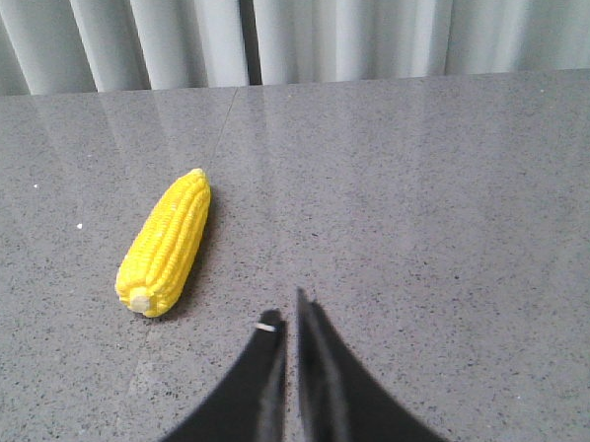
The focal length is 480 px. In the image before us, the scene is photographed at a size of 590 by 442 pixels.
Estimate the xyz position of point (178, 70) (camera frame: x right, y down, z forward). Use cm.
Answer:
(-18.2, -23.4, 75.2)

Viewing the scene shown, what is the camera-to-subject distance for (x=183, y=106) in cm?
69.0

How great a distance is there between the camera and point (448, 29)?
69.9cm

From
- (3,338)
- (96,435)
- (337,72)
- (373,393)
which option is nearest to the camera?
(373,393)

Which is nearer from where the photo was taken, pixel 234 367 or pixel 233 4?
pixel 234 367

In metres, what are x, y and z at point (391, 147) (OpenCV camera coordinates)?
(0.111, -0.085, 0.560)

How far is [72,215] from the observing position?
48.8 cm

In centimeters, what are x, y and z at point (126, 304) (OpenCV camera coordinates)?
(-12.6, 6.2, 36.3)

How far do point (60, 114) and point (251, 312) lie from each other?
1.605ft

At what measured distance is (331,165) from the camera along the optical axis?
1.770ft

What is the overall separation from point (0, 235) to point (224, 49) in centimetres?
40.4

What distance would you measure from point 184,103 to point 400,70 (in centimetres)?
32.6

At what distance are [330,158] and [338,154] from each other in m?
0.013

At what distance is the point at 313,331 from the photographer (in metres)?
0.098

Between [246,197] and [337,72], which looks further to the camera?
[337,72]

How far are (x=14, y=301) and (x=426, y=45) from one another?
1.989 ft

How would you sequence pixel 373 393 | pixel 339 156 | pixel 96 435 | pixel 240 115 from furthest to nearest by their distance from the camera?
pixel 240 115
pixel 339 156
pixel 96 435
pixel 373 393

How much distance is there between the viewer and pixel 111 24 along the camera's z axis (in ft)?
2.335

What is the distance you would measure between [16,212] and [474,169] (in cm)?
47.6

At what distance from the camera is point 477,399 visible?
0.310 m

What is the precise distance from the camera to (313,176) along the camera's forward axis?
523mm

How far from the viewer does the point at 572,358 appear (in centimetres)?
32.8

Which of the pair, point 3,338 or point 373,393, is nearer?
point 373,393
